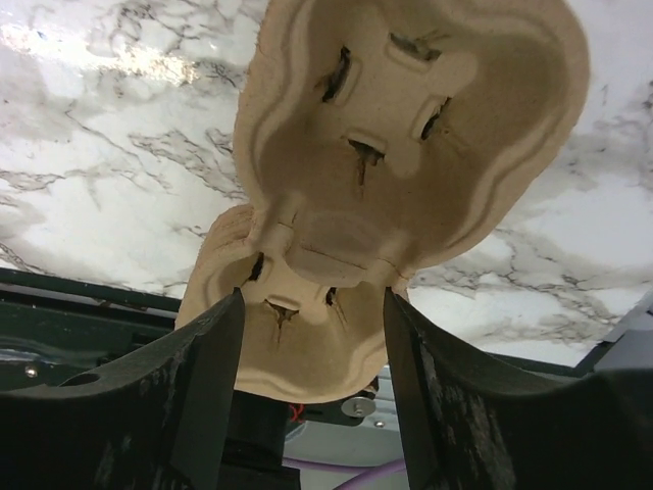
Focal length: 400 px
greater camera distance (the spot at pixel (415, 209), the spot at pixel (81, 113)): spot at pixel (81, 113)
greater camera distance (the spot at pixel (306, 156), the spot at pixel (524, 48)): spot at pixel (306, 156)
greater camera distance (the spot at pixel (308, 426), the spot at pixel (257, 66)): spot at pixel (308, 426)
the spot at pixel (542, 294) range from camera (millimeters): 270
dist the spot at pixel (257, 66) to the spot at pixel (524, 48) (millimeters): 83
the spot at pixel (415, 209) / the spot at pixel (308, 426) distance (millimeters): 286
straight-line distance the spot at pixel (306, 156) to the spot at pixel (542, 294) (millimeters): 199
